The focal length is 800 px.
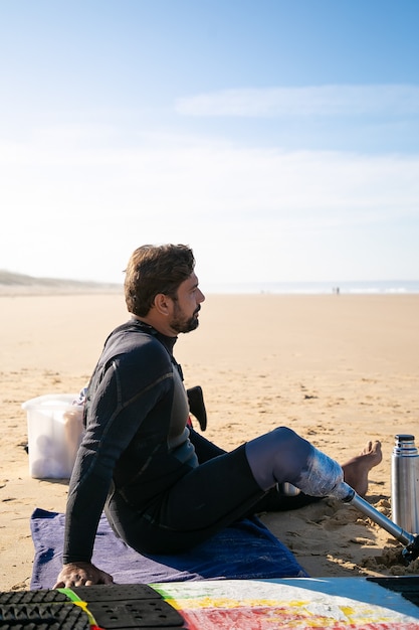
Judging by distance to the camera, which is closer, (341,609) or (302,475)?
(341,609)

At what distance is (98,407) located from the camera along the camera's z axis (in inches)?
125

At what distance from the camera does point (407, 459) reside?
432 cm

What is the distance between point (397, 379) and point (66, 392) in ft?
14.7

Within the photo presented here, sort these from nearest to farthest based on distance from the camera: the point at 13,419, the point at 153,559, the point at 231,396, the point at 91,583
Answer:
the point at 91,583 → the point at 153,559 → the point at 13,419 → the point at 231,396

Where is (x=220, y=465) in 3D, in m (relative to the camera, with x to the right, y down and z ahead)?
(0.05, 0.62, 3.30)

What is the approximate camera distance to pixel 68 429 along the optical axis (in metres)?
5.30

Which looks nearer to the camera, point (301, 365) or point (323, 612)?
point (323, 612)

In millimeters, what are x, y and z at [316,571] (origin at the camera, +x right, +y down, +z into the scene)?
(515, 1237, 3855)

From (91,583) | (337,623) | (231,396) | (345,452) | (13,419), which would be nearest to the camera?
(337,623)

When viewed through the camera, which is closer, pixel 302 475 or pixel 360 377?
pixel 302 475

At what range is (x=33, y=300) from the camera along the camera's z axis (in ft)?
155

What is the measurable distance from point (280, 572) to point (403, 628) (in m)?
1.04

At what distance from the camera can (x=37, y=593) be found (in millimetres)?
2525

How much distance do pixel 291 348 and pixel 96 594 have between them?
42.4ft

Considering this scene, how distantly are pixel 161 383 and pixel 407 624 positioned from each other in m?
1.32

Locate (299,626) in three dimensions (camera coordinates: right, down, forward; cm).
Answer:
(28, 95, 244)

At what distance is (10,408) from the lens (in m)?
8.58

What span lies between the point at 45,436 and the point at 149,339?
7.91 ft

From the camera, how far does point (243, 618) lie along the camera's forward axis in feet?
8.19

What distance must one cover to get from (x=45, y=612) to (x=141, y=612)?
29 centimetres

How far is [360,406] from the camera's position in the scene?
8750 millimetres

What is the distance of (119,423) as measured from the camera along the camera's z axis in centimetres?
313
